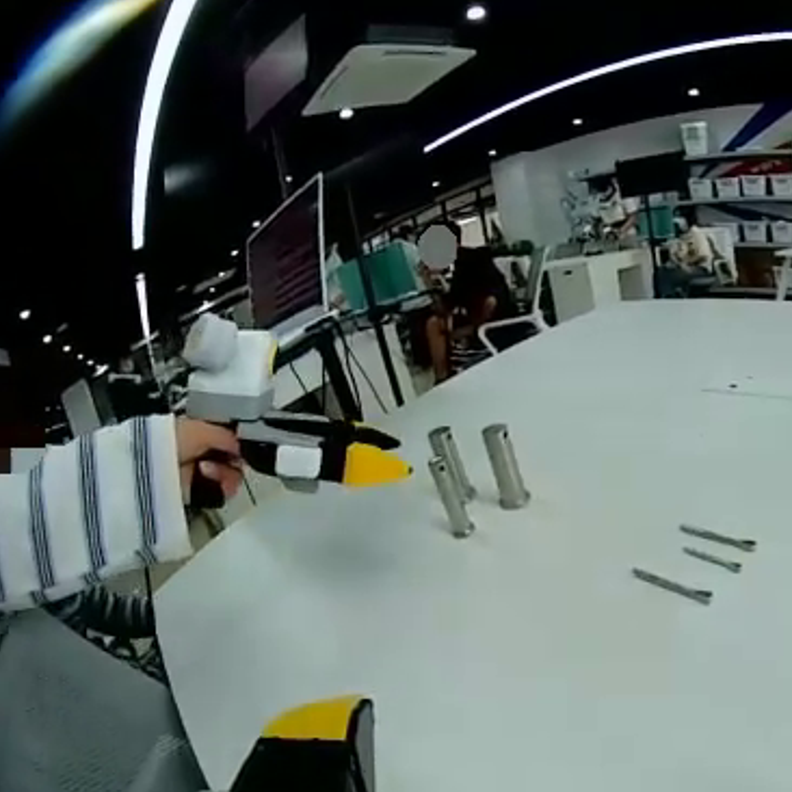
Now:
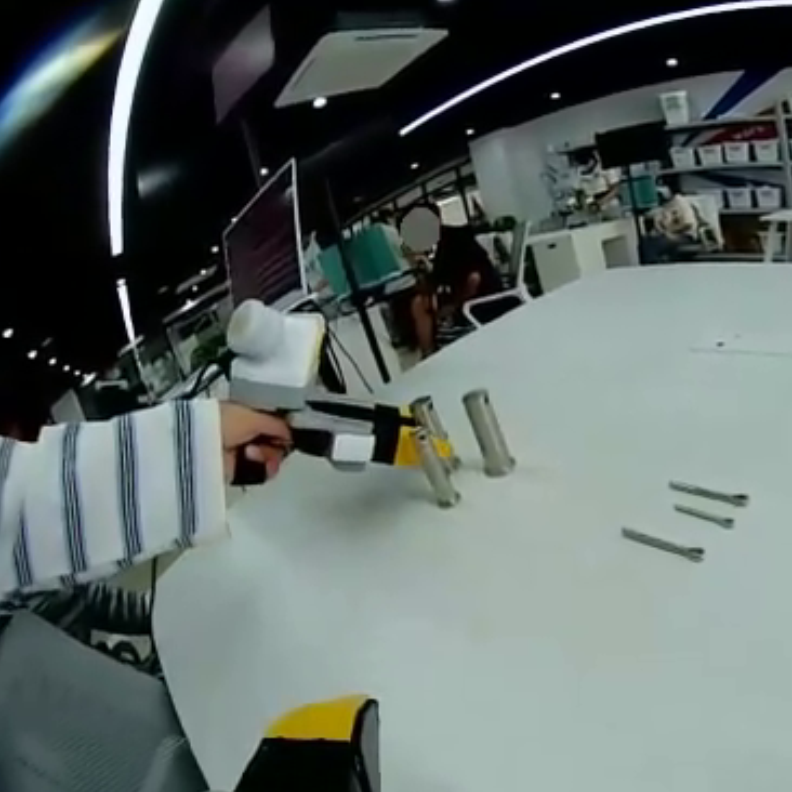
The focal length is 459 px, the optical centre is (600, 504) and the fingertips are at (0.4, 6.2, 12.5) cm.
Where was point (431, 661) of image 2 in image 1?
[437, 687]
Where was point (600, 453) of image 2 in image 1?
[613, 491]
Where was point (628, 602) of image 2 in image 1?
[637, 640]
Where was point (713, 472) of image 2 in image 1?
[721, 513]
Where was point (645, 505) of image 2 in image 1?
[656, 546]
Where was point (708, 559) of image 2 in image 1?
[716, 602]
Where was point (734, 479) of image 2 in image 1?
[742, 521]
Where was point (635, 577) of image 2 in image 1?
[644, 616]
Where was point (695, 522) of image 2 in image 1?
[704, 565]
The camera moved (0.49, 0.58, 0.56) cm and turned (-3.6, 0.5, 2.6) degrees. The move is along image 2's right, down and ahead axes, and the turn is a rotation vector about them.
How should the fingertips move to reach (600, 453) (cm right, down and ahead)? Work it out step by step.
In image 1: (613, 491)
Lens distortion: small
Corrected for the turn = (613, 491) rotated by (3.6, -0.5, -2.6) degrees = (608, 462)
Disparity in y = 462 − 453 = 9 px, too small to triangulate
Depth ≈ 33.6 cm
Right of the camera = (x − centre x) × depth / focal length = (600 − 600) × 33.6 / 459 = 0.0 cm
Down from the camera = (y − centre y) × depth / focal length = (453 − 504) × 33.6 / 459 = -3.7 cm
From the fingertips = (right, down, depth) − fingertips = (0.0, -3.7, 33.6) − (0.4, 6.2, 12.5) = (-0.4, -9.9, 21.1) cm
If I closed now, would that point be between the fingertips? no
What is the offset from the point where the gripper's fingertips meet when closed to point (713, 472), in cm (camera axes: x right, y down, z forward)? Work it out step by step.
In image 1: (721, 513)
Lens distortion: small
Corrected for the turn = (721, 513) rotated by (3.6, -0.5, -2.6) degrees = (716, 479)
Disparity in y = 479 − 472 = 7 px, too small to triangulate
Depth ≈ 29.0 cm
Right of the camera ≈ 7.3 cm
Down from the camera ≈ -2.1 cm
From the fingertips = (right, down, depth) − fingertips = (7.3, -2.1, 29.0) − (0.4, 6.2, 12.5) = (6.9, -8.3, 16.5) cm
If I closed now, would that point be between the fingertips? no
